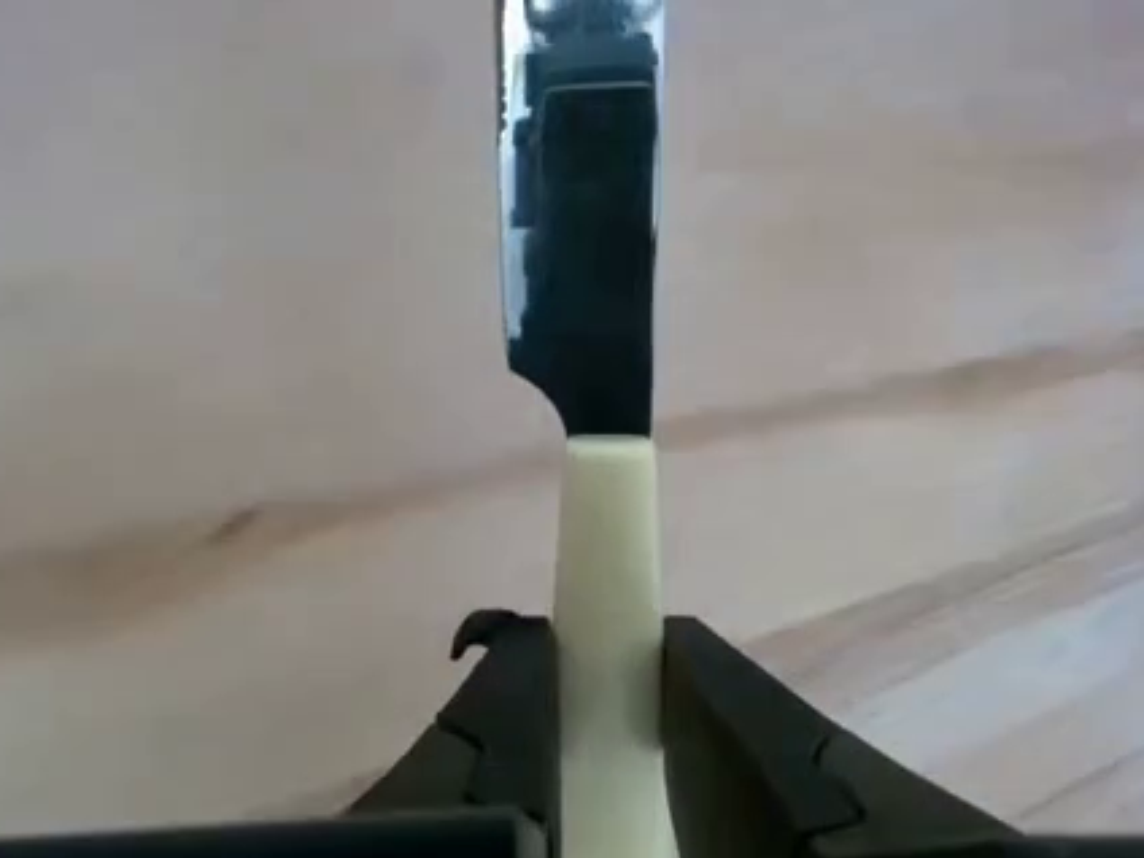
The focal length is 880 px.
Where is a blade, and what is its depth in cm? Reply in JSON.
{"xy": [581, 44], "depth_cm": 8.1}
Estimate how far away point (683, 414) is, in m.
0.173
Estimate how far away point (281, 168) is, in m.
0.132
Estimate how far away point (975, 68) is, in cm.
20.2
